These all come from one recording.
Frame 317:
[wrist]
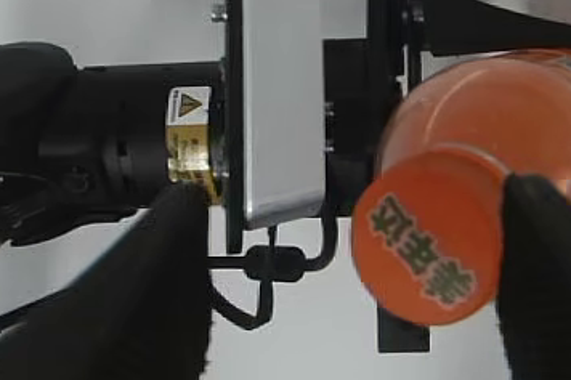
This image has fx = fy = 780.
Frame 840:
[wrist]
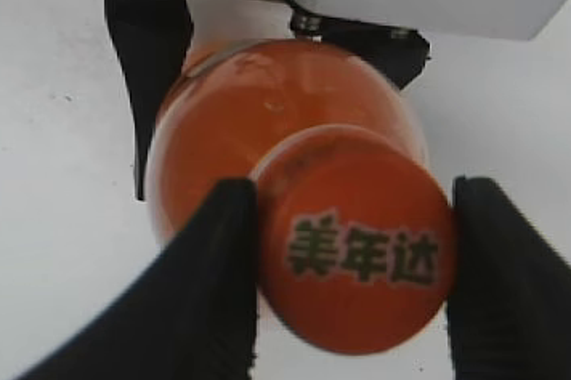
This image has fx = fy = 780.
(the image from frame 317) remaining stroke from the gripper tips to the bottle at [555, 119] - 0.053 metres
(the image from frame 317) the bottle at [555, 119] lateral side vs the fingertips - right
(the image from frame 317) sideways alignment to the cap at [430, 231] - right by 0.013 metres
